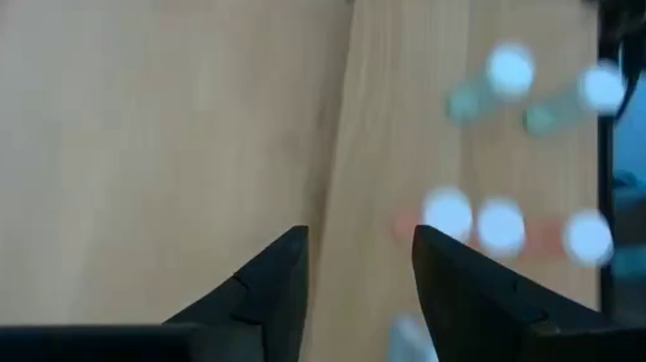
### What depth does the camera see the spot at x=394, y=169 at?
0.272 m.

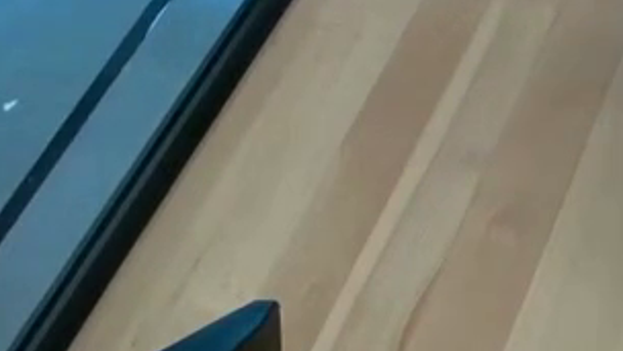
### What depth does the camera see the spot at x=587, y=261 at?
0.315 m.

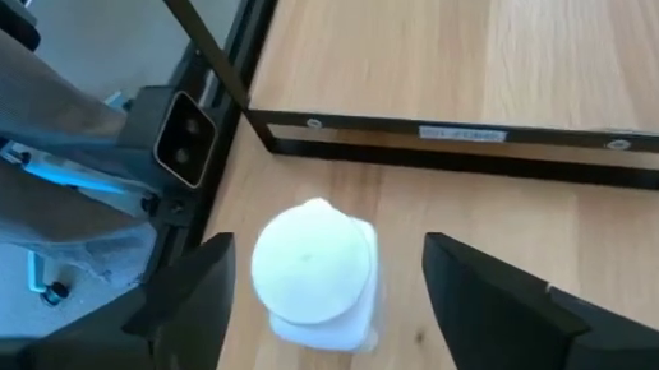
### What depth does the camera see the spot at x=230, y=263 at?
0.090 m.

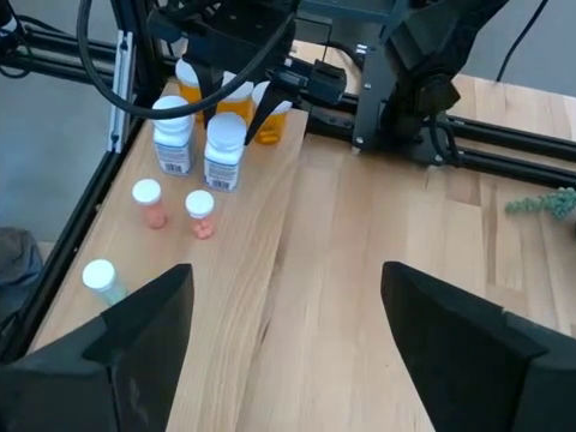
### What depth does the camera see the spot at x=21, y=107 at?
1.503 m.

